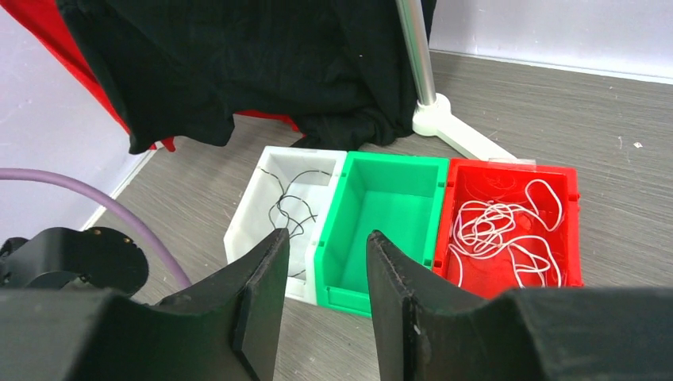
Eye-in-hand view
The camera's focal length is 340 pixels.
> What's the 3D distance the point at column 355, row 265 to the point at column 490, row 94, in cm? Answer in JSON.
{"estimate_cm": 32.0}
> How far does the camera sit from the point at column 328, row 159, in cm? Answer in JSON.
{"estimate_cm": 43.4}
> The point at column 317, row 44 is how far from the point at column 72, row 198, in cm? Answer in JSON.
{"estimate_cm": 56.1}
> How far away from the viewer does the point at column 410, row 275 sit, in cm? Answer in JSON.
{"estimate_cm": 9.1}
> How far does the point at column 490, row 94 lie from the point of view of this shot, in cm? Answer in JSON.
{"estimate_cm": 50.3}
